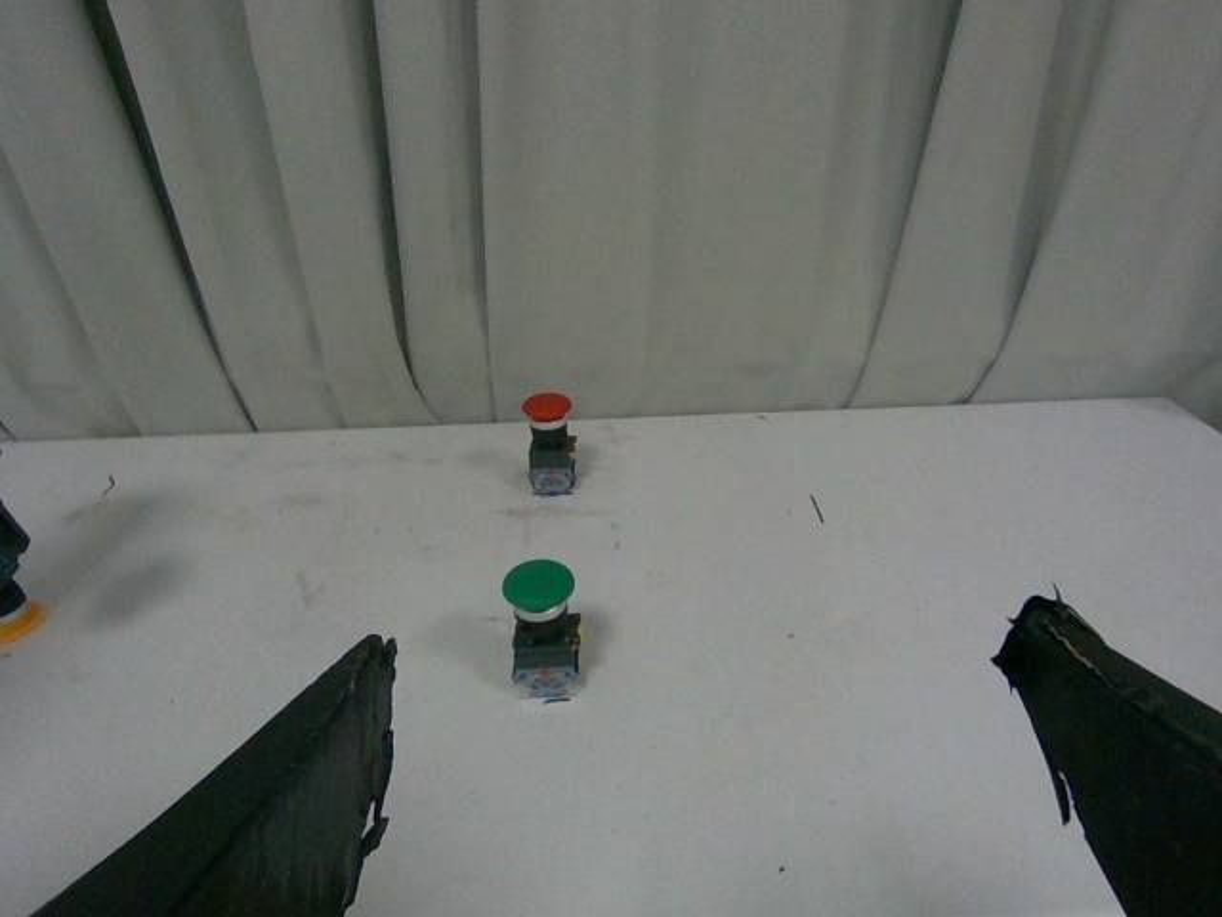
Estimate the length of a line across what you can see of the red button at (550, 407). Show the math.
Physical size ≈ 3.8 cm
Endpoints: (522, 407), (571, 407)
Apparent size = 571 − 522 = 49 px
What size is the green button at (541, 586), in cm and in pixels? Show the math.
Physical size ≈ 3.8 cm
Endpoints: (503, 586), (573, 586)
Apparent size = 573 − 503 = 70 px
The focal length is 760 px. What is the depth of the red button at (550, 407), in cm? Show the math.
Depth = focal length × physical size / apparent size = 760 × 3.8 / 49 = 58.9 cm
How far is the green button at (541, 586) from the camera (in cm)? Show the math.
Depth = focal length × physical size / apparent size = 760 × 3.8 / 70 = 41.3 cm
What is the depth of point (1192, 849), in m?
0.074
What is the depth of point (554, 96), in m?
0.544
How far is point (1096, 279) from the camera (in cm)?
63.1
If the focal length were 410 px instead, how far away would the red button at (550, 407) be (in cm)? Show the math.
Depth = focal length × physical size / apparent size = 410 × 3.8 / 49 = 31.8 cm
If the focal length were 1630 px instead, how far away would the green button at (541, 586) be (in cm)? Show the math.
Depth = focal length × physical size / apparent size = 1630 × 3.8 / 70 = 88.5 cm
